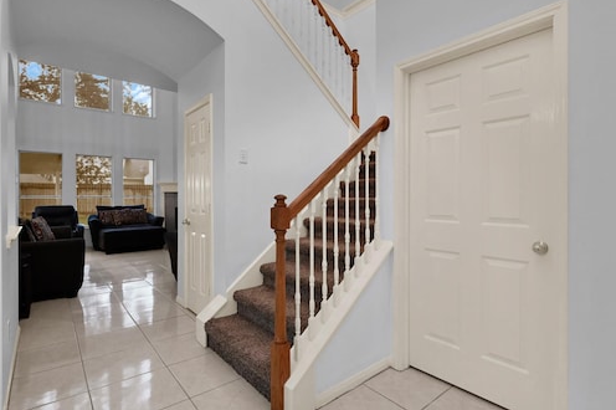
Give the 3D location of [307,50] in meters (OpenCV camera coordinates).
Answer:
(-0.01, -1.73, 3.77)

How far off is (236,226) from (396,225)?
139 cm

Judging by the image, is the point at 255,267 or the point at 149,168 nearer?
the point at 255,267

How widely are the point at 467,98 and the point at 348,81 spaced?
268 cm

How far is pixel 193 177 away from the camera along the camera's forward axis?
3.52 metres

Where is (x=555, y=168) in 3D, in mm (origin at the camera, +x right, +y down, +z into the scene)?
(1197, -179, 1672)

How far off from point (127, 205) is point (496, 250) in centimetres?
834

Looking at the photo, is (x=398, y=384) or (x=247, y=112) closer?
(x=398, y=384)

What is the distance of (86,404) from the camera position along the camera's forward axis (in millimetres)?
1974

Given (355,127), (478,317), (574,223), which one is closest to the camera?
(574,223)

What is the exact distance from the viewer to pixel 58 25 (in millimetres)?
2917

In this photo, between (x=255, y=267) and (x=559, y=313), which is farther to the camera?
(x=255, y=267)

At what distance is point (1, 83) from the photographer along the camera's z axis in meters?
1.72

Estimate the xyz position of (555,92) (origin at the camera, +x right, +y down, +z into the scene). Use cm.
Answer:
(118, -54, 164)

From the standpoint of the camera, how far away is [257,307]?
2.55 meters

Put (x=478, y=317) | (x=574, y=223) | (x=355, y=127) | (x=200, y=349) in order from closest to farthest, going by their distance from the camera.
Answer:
(x=574, y=223) → (x=478, y=317) → (x=200, y=349) → (x=355, y=127)

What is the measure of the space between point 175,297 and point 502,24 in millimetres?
3982

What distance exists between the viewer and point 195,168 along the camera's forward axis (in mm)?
3469

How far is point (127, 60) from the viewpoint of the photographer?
12.6 feet

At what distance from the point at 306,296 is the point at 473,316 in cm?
106

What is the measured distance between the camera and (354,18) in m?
4.99

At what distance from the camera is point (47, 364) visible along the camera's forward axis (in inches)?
95.6

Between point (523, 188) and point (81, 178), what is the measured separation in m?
8.70
